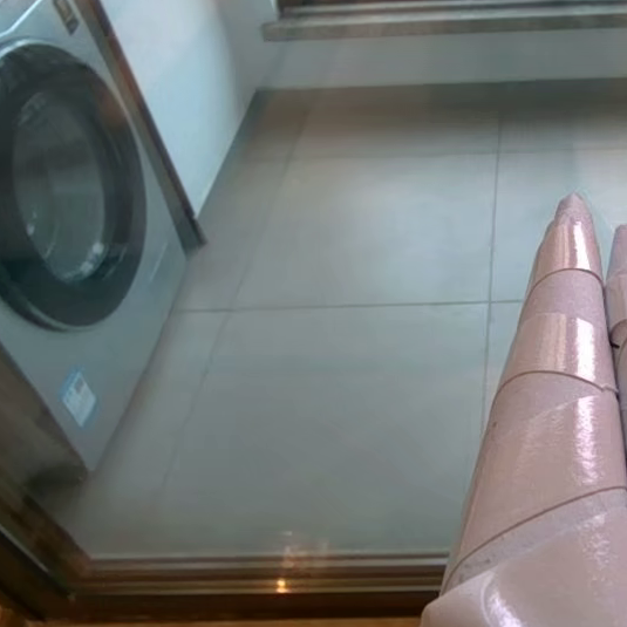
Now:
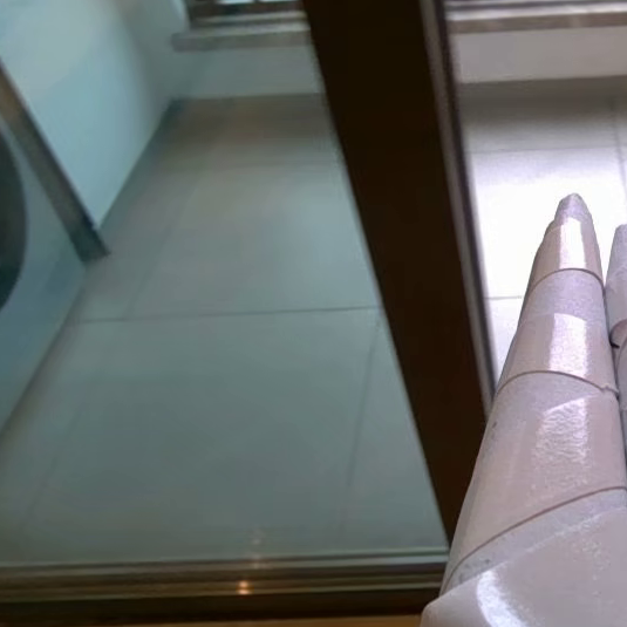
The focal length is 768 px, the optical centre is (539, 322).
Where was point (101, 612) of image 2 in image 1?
[250, 606]
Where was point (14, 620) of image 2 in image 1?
[160, 613]
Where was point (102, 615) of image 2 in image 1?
[251, 610]
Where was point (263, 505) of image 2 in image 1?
[446, 501]
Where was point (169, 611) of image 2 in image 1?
[321, 606]
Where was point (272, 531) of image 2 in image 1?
[446, 527]
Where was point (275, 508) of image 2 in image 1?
[458, 503]
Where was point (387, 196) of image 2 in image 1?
out of view
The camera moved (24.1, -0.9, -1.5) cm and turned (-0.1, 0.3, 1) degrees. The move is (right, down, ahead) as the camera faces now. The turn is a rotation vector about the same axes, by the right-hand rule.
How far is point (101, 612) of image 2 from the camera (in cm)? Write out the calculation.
In image 1: (250, 606)
Lens distortion: too large to triangulate
Estimated depth ≈ 118.0 cm
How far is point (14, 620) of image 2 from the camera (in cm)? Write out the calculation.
In image 1: (160, 613)
Lens distortion: too large to triangulate
Estimated depth ≈ 119.6 cm
